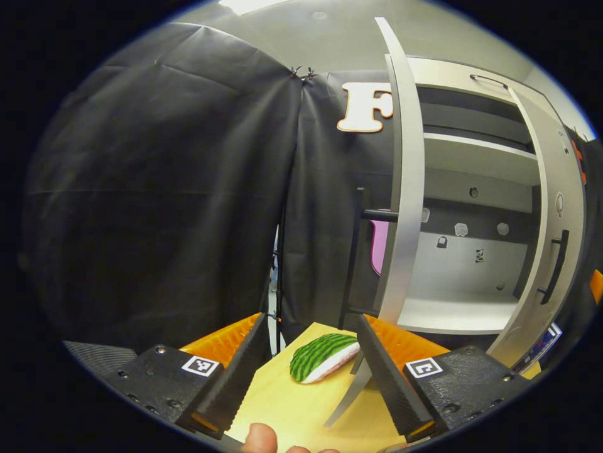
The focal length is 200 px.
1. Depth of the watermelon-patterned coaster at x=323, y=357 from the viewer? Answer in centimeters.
Approximately 46.6 centimeters.
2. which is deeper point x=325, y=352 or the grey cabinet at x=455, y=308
Point x=325, y=352 lies farther out.
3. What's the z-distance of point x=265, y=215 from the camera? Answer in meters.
0.740 meters from the camera.
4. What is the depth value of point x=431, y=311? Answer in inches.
It's roughly 14.9 inches from the lens.
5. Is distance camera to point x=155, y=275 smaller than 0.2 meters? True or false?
false
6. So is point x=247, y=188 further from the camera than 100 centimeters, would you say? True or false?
false
